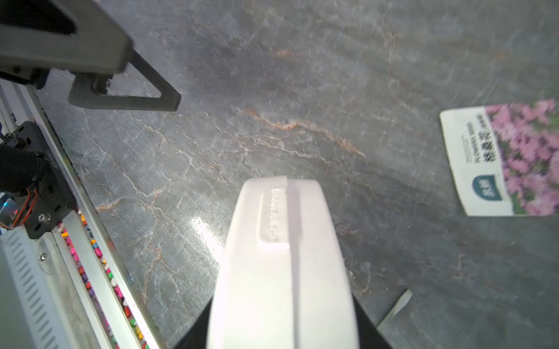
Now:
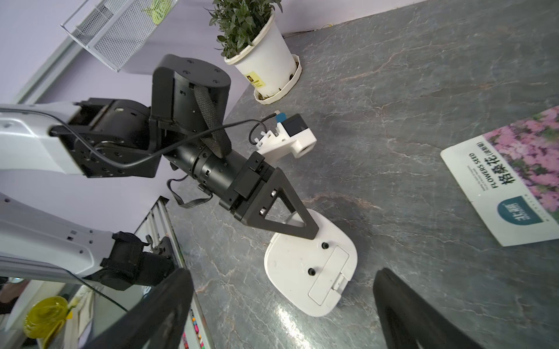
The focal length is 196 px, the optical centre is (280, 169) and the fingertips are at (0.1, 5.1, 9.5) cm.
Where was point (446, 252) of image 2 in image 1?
[416, 211]
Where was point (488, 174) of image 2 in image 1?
[477, 147]
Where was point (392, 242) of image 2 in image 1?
[369, 193]
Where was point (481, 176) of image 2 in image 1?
[469, 148]
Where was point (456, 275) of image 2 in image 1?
[419, 233]
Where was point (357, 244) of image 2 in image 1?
[332, 188]
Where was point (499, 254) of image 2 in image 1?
[459, 220]
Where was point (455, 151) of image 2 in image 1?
[455, 116]
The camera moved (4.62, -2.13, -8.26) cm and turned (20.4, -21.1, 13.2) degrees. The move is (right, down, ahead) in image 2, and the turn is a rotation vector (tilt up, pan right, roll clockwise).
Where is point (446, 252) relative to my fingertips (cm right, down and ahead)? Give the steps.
Same point in image 1: (416, 211)
Lens distortion: small
Without the rotation = (416, 211) rotated by (-20.4, 21.1, -13.2) degrees = (638, 270)
Shift in x = 638 - 446 = 192 px
Pixels from centre = 638 - 280 = 358 px
Depth = (focal length * move right - pixels from centre * move ahead) / shift = (196 * 4.62 - 358 * (-8.26)) / 192 = (905.52 - (-2957.08)) / 192 = 3862.6 / 192 = 20.1 cm
Right of the camera: about 17.0 cm
Down from the camera: about 8.0 cm
From the fingertips = (right, down, depth) - fingertips = (17.0, 8.0, 20.1) - (0.1, 5.1, 9.5) = (16.9, 2.9, 10.6) cm
If I closed now, would that point be between the fingertips? no
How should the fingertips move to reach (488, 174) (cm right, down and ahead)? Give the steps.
Same point in image 1: (477, 147)
Lens distortion: small
Without the rotation = (477, 147) rotated by (-20.4, 21.1, -13.2) degrees = (697, 140)
Shift in x = 697 - 488 = 209 px
Pixels from centre = 697 - 280 = 417 px
Depth = (focal length * move right - pixels from centre * move ahead) / shift = (196 * 4.62 - 417 * (-8.26)) / 209 = (905.52 - (-3444.42)) / 209 = 4349.94 / 209 = 20.8 cm
Right of the camera = (x - centre x) * depth / focal length = (488 - 280) * 20.8 / 196 = 22.1 cm
Down from the camera = (y - centre y) * depth / focal length = (174 - 169) * 20.8 / 196 = 0.5 cm
From the fingertips = (right, down, depth) - fingertips = (22.1, 0.5, 20.8) - (0.1, 5.1, 9.5) = (22.0, -4.6, 11.3) cm
If I closed now, would that point be between the fingertips? no
